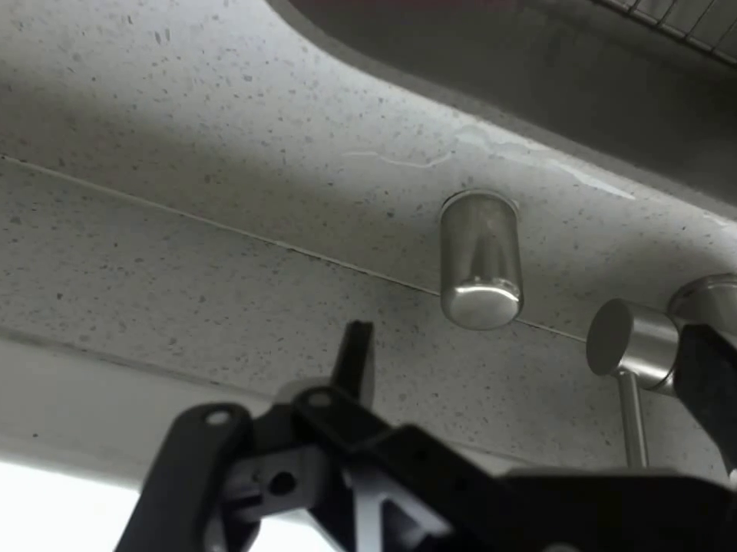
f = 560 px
In camera coordinates, the thin lever at (632, 417) has a depth of twenty-seven centimetres.
From where the picture was taken, the steel cap at (481, 261) is about twenty-seven centimetres away.
The range from the camera to the point at (558, 174) is twenty-nine centimetres.
The point at (93, 195) sits thirty-three centimetres from the camera.
